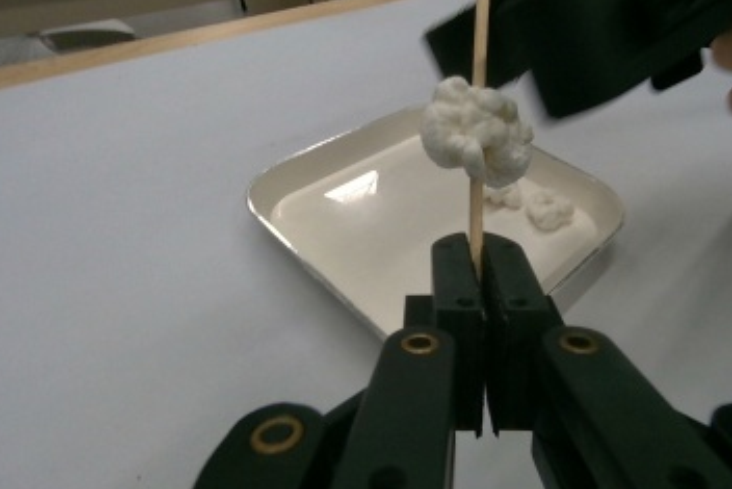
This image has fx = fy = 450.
Can you tell whether the lumpy white marshmallow @ (477, 136) is broader than 4 centimeters? Yes or no?
=> No
closest to cam between the white tray and the thin wooden stick @ (477, 234)?
=> thin wooden stick
Depth to the lumpy white marshmallow @ (477, 136), please. Answer in centimetres. Number only.
=> 10.1
